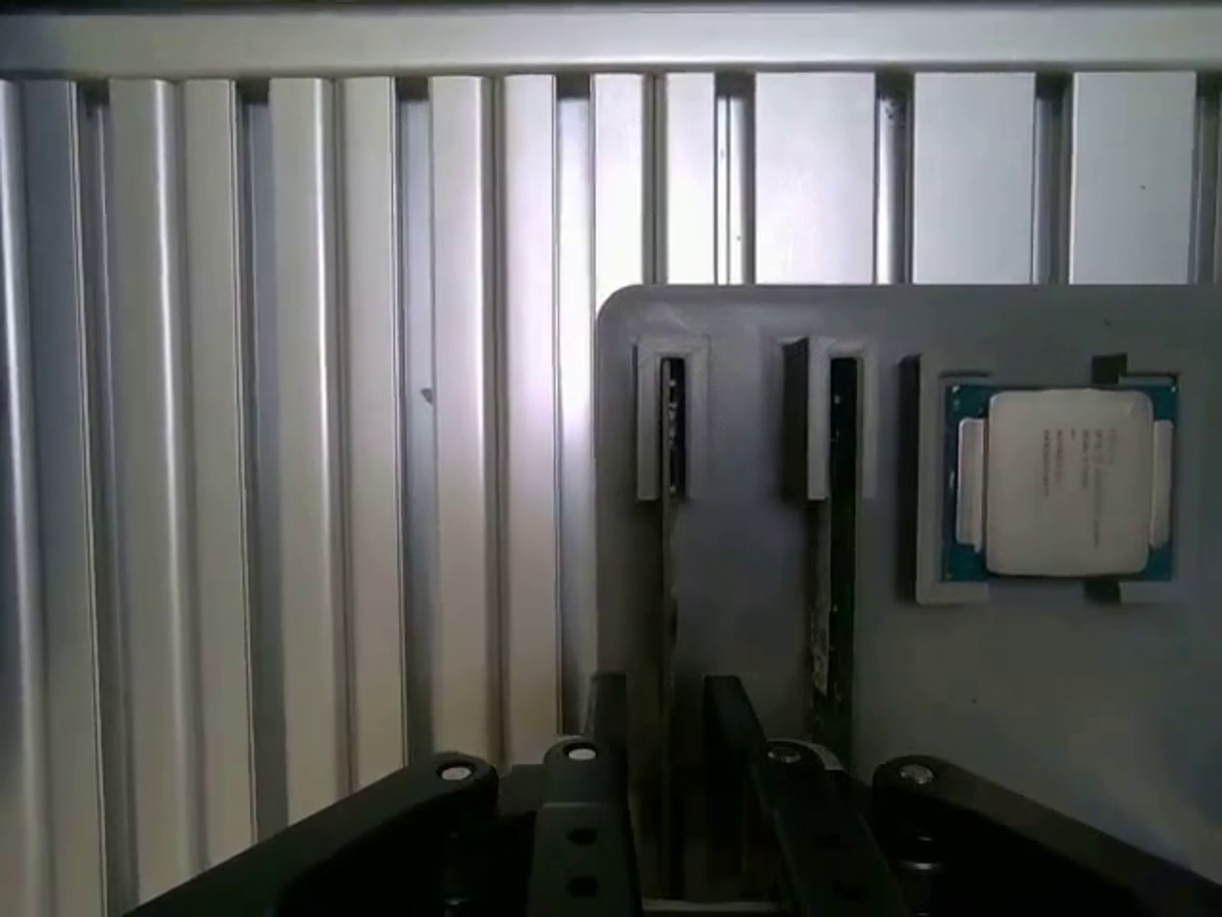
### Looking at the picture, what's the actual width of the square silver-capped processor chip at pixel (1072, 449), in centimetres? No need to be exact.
approximately 4 centimetres

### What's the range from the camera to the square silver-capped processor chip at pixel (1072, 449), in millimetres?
approximately 167 millimetres

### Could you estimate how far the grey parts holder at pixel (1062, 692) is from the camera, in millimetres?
approximately 184 millimetres

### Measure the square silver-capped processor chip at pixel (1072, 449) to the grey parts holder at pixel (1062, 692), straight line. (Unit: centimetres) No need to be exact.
approximately 6 centimetres

